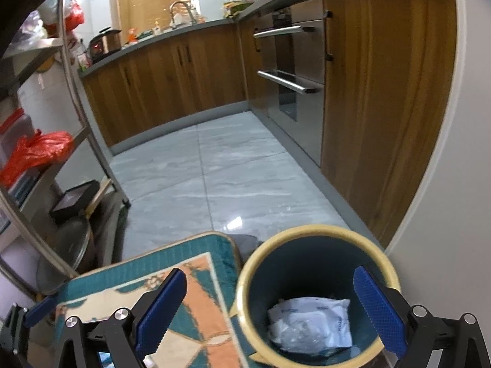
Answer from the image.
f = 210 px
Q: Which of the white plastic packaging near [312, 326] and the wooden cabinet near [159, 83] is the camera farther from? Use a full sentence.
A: Of the two, the white plastic packaging near [312, 326] and the wooden cabinet near [159, 83], the farther is the wooden cabinet.
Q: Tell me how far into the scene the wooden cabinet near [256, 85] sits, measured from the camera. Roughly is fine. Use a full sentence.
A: The wooden cabinet near [256, 85] has a depth from the camera of 114 cm.
